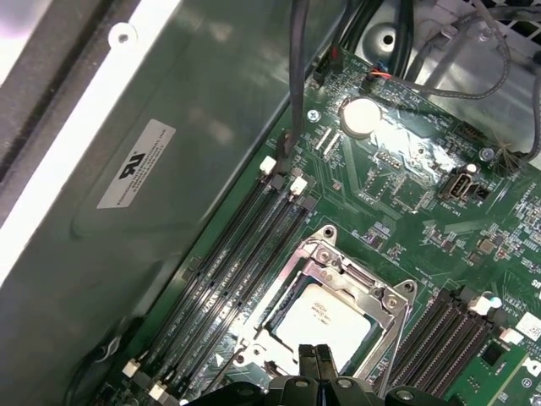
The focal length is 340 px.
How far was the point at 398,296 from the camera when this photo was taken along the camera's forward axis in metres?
0.193

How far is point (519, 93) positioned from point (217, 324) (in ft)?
0.728

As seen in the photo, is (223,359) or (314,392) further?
(223,359)

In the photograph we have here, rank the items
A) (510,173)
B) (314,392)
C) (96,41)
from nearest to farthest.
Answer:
1. (96,41)
2. (314,392)
3. (510,173)

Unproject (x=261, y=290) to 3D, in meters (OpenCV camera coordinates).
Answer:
(-0.006, 0.048, 0.196)

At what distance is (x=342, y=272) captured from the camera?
0.195 metres

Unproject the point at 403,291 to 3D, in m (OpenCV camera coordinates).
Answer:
(0.077, 0.049, 0.195)

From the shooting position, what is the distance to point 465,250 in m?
0.194

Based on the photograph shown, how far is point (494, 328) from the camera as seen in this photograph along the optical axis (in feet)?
0.630

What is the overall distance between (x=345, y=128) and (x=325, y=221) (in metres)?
0.055

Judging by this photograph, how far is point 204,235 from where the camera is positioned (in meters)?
0.198

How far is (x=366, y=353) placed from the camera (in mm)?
197

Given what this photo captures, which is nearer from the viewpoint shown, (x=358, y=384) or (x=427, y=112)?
(x=358, y=384)

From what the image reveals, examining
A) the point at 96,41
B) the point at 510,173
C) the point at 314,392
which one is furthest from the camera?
the point at 510,173

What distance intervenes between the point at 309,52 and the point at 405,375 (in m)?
0.195

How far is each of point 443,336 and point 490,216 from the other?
0.075 meters

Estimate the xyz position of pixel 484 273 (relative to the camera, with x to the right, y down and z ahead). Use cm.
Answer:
(12.4, 3.8, 19.3)

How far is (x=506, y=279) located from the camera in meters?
0.192

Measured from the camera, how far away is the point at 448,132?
0.627 feet

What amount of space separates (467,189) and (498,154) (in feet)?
0.087

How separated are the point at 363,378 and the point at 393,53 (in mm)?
190

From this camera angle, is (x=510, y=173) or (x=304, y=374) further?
(x=510, y=173)

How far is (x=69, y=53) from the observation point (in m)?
0.058
